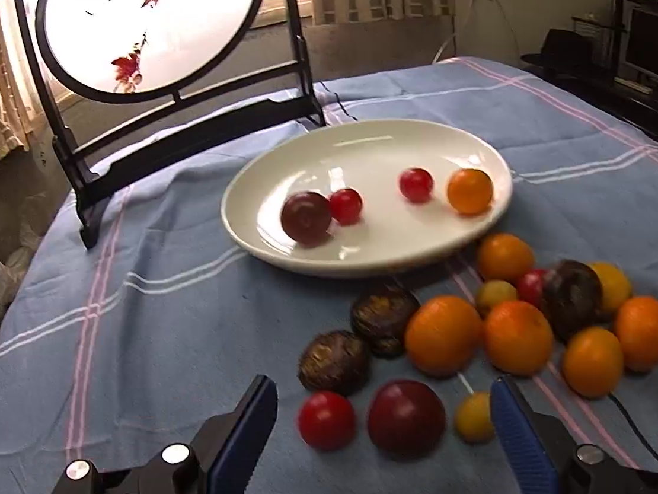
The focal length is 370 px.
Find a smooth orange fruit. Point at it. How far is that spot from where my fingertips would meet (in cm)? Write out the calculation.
Where the fingertips would meet: at (381, 384), depth ~ 13.1 cm
Smooth orange fruit: at (445, 331), depth ~ 18.5 cm
Forward = object depth - fingertip depth = 18.5 - 13.1 = 5.4 cm
Right of the fingertips ~ 3.3 cm
Down from the fingertips ~ -1.3 cm
Distance = sqrt(forward**2 + right**2 + down**2) = sqrt(5.4**2 + 3.3**2 + (-1.3)**2) = 6.5 cm
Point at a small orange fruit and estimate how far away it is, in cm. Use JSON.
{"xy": [593, 360], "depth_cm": 16.8}
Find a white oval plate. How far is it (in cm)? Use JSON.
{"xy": [399, 235], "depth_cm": 28.6}
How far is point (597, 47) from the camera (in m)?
1.075
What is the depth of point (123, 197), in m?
0.411
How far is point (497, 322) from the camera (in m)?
0.191
